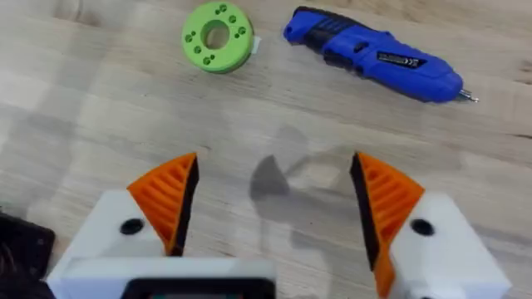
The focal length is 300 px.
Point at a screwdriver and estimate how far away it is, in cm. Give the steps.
Pixel: (374, 53)
Opposite edges: (290, 19), (470, 94)
Size in pixels = sqrt((470 - 290)^2 + (94 - 19)^2) = 195 px
True size ≈ 22.5 cm
Depth = focal length * true size / size in pixels = 300 * 22.5 / 195 = 34.6 cm
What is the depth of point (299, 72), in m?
0.38
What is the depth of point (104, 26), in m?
0.42
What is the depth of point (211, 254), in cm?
39.2
